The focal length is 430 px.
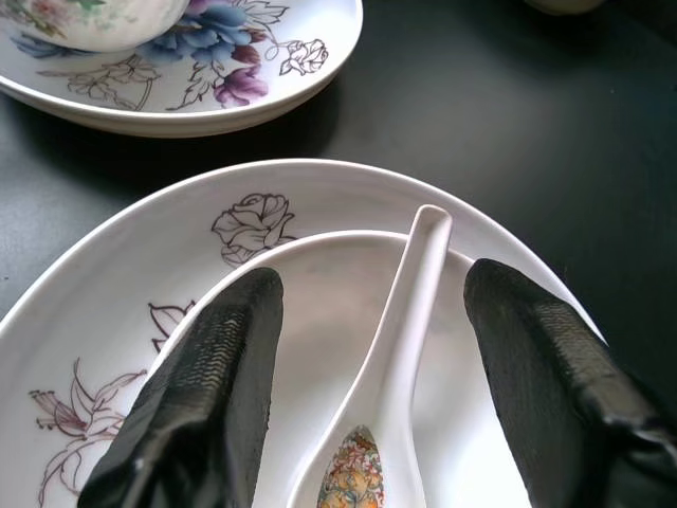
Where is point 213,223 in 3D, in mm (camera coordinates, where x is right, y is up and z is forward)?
(-49, 10, 166)

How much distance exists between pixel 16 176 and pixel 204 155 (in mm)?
80

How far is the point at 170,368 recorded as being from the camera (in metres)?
0.064

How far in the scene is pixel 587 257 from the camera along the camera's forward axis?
233 mm

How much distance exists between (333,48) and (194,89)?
0.081 metres

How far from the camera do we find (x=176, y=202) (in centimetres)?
15.5

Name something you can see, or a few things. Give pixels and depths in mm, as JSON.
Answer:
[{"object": "smaller white bowl", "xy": [316, 318], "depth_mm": 163}]

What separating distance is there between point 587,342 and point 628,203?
0.249 meters

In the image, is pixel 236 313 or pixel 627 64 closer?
pixel 236 313

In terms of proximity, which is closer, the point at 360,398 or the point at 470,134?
the point at 360,398

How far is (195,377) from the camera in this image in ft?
0.202

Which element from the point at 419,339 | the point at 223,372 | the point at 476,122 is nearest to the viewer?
the point at 223,372

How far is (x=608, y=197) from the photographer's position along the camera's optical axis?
264 millimetres

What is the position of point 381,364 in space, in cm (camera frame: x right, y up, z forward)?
(1.4, -3.8, 13.9)

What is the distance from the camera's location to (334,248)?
0.161m

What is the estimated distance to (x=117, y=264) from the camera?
0.146 meters

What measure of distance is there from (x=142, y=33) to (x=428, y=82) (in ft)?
0.563

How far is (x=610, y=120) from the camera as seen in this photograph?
309 millimetres
